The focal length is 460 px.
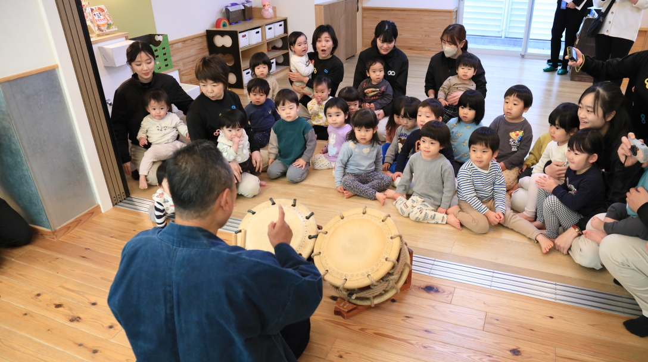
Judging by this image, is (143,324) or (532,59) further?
(532,59)

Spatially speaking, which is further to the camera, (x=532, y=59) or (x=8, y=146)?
(x=532, y=59)

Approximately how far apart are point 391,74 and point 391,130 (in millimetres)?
751

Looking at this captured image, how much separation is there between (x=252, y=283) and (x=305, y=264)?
23 cm

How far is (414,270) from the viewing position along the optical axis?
2.49 meters

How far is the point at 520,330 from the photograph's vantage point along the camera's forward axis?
2.07 meters

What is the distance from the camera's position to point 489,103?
16.0 feet

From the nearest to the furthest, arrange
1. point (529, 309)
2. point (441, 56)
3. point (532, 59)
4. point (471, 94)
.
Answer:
1. point (529, 309)
2. point (471, 94)
3. point (441, 56)
4. point (532, 59)

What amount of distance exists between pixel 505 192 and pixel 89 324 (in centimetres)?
249

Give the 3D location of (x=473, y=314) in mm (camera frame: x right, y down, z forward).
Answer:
(709, 635, 2174)

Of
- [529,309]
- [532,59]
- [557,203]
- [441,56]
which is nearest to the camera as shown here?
[529,309]

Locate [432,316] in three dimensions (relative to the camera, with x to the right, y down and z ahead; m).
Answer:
(0.52, 0.64, 2.18)

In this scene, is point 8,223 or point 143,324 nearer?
point 143,324

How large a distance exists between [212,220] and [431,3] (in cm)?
637

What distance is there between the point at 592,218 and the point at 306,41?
284cm

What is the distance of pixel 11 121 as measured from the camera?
2.56 metres

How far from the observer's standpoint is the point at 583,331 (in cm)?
205

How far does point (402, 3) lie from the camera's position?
695 centimetres

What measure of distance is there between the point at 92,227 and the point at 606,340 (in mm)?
2960

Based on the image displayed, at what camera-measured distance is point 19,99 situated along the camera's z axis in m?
2.60

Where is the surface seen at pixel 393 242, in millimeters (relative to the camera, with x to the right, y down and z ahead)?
(317, 277, 2072)

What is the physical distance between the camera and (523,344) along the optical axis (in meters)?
2.00

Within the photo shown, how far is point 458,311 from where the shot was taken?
2195 millimetres
